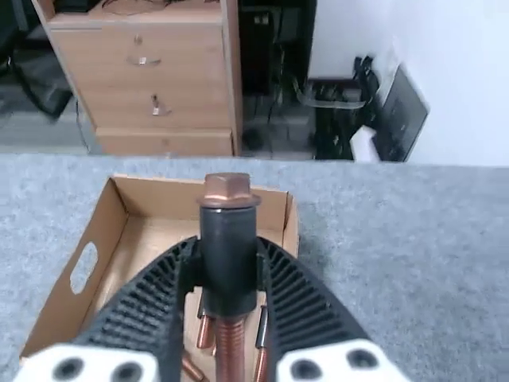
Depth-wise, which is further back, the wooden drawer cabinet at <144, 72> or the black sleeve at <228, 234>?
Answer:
wooden drawer cabinet
